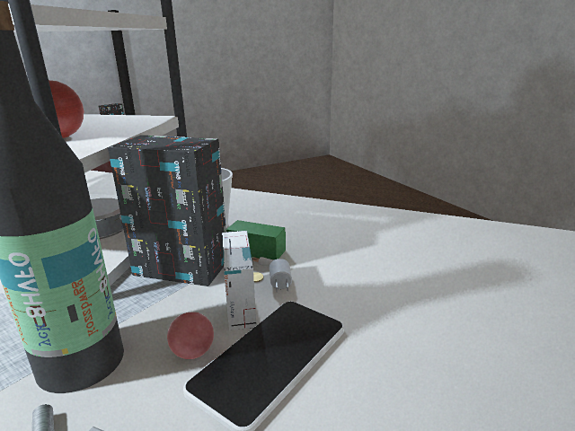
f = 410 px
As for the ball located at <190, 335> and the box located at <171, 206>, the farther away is the box.
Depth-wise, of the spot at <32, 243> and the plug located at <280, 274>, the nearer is the spot at <32, 243>.
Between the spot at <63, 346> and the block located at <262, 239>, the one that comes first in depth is the spot at <63, 346>.
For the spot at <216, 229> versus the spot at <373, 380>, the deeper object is the spot at <216, 229>.
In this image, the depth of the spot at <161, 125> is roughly 0.606 m.
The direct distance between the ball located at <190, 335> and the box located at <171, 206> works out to 0.160 m.
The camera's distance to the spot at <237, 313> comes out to 0.415 m.
